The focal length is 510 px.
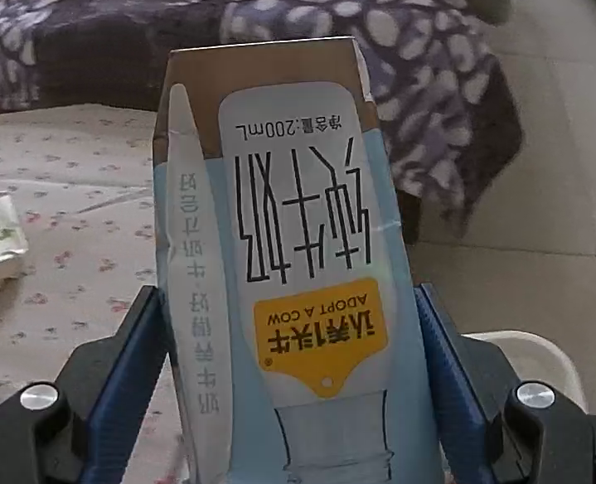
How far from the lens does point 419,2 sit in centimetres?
47.4

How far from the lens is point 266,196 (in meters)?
0.108

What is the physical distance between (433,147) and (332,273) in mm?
417

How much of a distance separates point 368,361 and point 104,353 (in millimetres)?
50

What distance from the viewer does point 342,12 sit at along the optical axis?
1.531ft

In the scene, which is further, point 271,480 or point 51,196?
point 51,196

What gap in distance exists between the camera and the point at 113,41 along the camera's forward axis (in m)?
0.529

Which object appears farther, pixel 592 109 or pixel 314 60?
pixel 592 109

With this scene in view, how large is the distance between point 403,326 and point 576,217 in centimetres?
74.3

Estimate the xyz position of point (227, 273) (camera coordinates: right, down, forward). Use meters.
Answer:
(-0.014, 0.007, 0.103)

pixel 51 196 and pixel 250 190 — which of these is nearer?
pixel 250 190

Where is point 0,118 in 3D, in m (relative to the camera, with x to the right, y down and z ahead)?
(-0.389, -0.149, 0.571)

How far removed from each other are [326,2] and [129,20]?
22.7 centimetres

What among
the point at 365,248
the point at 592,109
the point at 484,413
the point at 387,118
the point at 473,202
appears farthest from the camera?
the point at 592,109

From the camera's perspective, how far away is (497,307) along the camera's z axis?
2.086ft

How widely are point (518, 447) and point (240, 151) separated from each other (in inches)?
3.20

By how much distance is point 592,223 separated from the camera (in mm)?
703

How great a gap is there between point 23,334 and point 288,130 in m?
0.330

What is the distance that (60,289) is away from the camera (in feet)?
1.230

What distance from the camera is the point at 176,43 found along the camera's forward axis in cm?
51.0

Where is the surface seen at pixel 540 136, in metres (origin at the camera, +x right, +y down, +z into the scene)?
(0.446, -0.182, 0.851)

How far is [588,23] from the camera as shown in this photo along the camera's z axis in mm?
1142

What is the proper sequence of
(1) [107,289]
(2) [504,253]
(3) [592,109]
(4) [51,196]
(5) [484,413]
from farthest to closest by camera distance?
(3) [592,109] > (2) [504,253] > (4) [51,196] > (1) [107,289] > (5) [484,413]
